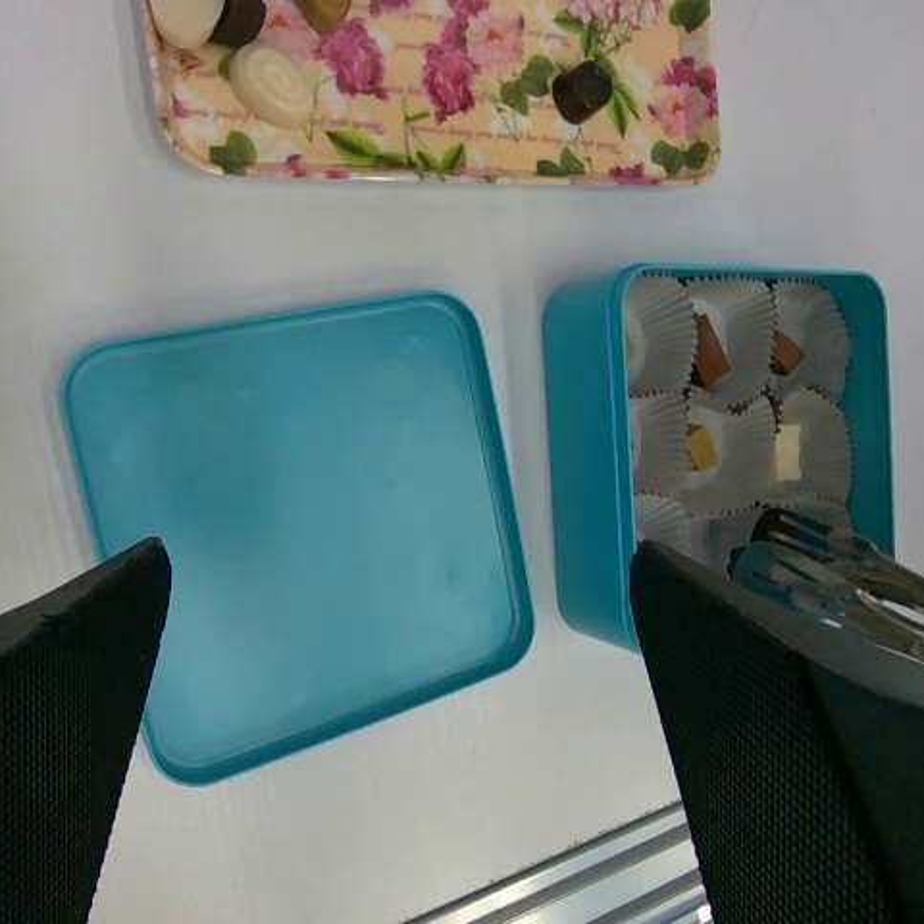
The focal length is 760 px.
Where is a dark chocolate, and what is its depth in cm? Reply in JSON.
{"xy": [582, 91], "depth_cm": 37.0}
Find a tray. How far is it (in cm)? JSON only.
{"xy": [434, 85], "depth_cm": 35.3}
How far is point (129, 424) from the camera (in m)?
0.305
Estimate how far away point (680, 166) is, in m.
0.415
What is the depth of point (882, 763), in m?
0.072
